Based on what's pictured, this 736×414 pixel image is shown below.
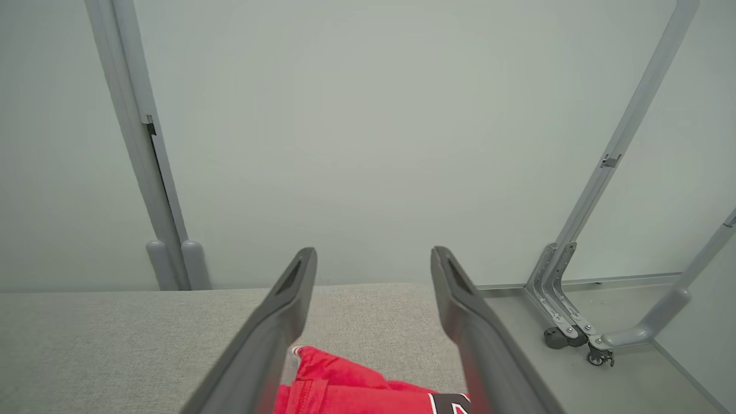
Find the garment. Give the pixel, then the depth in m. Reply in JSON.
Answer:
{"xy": [344, 390], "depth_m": 0.208}

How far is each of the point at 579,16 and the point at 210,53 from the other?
0.661 metres

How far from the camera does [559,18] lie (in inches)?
19.86

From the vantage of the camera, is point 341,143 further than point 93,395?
Yes

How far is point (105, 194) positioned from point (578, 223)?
3.624ft

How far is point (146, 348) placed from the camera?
10.04 inches

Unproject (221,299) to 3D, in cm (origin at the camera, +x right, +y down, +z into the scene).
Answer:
(-16.8, 8.0, 32.4)

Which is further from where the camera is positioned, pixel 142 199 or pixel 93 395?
pixel 142 199

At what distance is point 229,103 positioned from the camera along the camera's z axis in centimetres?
47.7

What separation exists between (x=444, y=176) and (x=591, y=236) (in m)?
0.542

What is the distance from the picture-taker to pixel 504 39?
507 millimetres

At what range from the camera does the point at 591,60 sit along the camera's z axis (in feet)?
1.832

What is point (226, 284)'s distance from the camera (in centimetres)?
68.2

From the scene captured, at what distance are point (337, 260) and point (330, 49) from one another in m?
0.446

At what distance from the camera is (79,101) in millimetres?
430

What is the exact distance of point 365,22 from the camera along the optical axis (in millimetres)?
454

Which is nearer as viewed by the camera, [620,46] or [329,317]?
[329,317]

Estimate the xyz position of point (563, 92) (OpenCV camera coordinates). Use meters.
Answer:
(0.412, -0.289, 0.583)
